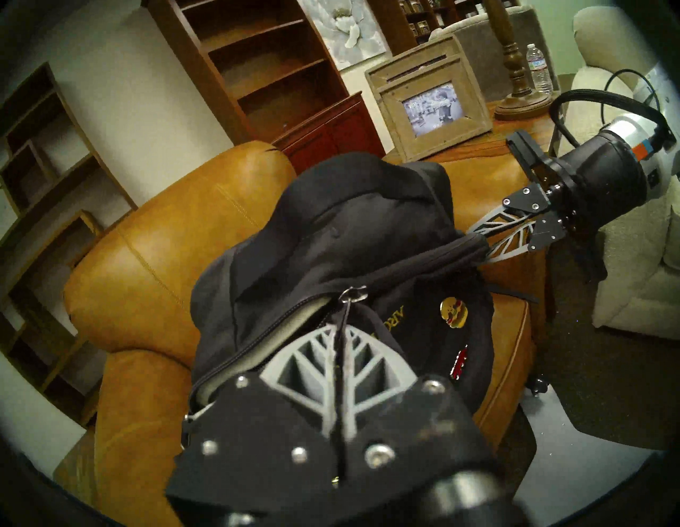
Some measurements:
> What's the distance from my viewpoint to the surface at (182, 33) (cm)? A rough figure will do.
~115 cm
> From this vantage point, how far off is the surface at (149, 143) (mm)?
~1373 mm
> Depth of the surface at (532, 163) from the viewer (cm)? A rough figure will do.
~21 cm
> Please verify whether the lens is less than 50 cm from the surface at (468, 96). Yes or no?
no
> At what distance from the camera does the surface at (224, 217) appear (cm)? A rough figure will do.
~70 cm
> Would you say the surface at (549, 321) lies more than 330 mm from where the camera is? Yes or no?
yes
